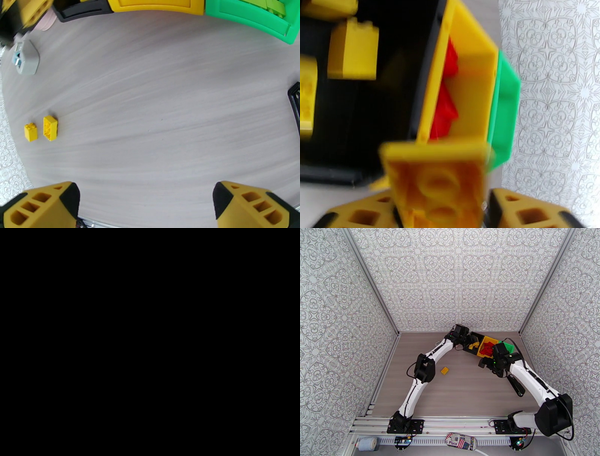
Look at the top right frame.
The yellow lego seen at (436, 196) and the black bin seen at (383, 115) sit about 10 centimeters from each other.
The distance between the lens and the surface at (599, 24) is 38 centimeters.
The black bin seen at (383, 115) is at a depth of 15 centimeters.
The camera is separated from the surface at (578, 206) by 53 centimeters.
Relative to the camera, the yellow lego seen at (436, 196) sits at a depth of 6 centimeters.
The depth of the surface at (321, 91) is 15 centimeters.
